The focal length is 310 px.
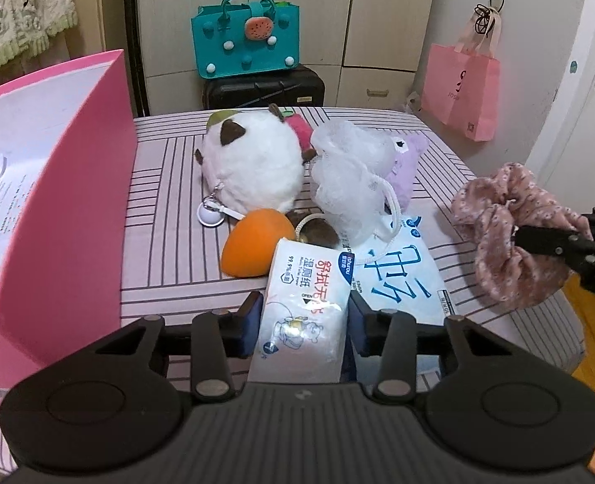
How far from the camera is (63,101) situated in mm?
221

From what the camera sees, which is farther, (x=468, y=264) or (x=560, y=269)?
(x=468, y=264)

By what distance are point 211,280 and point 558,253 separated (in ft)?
0.735

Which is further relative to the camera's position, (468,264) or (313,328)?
(468,264)

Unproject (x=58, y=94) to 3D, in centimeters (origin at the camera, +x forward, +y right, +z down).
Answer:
(21.3, -24.0, -14.2)

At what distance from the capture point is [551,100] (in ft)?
1.671

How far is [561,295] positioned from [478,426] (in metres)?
0.261

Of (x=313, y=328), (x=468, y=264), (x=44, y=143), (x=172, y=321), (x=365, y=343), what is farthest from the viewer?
(x=44, y=143)

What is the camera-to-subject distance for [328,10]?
798mm

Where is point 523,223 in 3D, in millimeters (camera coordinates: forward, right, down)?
(171, 154, -11)

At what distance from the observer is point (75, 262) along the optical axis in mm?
114

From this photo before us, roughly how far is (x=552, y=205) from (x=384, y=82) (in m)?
1.095

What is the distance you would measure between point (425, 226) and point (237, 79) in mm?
714

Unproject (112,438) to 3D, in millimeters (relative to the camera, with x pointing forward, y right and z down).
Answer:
(38, -32, 34)

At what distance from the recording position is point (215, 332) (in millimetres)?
88

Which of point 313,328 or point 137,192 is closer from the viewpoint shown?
point 313,328

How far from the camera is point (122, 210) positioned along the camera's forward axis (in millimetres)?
207

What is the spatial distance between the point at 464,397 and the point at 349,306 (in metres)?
0.087

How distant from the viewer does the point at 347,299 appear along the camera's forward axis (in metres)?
0.141

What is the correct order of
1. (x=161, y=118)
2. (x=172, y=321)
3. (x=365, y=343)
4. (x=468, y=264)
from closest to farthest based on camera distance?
(x=365, y=343) < (x=172, y=321) < (x=468, y=264) < (x=161, y=118)

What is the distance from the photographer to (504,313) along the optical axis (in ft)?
0.618

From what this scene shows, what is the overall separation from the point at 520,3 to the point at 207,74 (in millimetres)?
909

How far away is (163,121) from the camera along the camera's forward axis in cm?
32.6
